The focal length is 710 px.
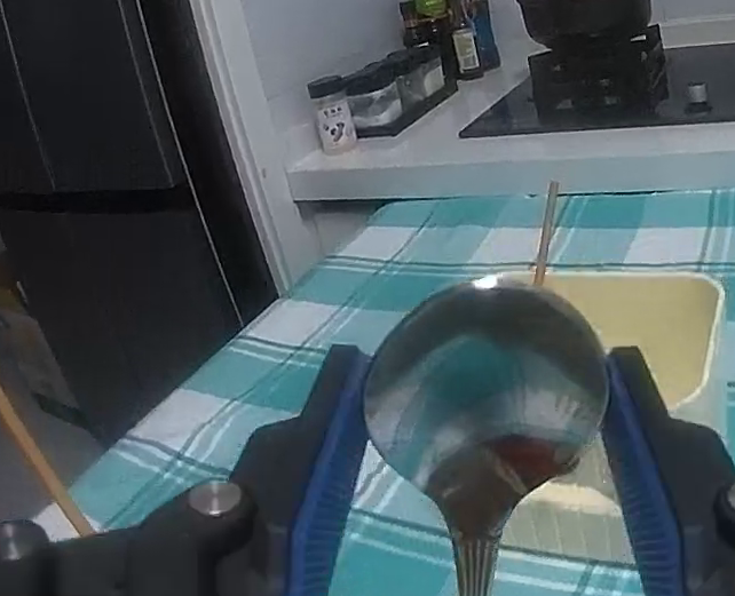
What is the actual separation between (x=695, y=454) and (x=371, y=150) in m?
0.952

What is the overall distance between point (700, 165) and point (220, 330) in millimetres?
833

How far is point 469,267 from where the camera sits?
73.5 centimetres

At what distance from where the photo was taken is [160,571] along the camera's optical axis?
72mm

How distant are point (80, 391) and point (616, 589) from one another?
5.606ft

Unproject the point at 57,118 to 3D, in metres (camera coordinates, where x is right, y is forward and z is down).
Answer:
(-0.600, 1.221, -0.313)

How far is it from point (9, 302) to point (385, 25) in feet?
4.570

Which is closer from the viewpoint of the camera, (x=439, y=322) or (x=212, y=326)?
(x=439, y=322)

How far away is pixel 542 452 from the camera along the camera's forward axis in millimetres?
111

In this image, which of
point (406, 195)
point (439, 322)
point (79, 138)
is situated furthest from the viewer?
point (79, 138)

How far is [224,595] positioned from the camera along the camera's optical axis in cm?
7.4

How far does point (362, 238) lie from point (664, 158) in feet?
1.231

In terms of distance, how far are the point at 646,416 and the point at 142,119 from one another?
1.097 meters

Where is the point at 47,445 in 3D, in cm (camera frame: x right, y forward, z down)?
(-101.3, 203.5, 49.3)

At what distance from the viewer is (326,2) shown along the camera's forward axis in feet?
3.521

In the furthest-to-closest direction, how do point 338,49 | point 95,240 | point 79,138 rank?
point 95,240
point 79,138
point 338,49

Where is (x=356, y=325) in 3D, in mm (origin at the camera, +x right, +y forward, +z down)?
(-11, 695, 27)

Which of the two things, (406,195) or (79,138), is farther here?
(79,138)

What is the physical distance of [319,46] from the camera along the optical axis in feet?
3.504

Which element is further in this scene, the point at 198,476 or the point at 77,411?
the point at 77,411

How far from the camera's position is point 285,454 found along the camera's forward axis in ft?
0.310

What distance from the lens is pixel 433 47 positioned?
1.169m

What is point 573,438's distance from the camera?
0.110 metres
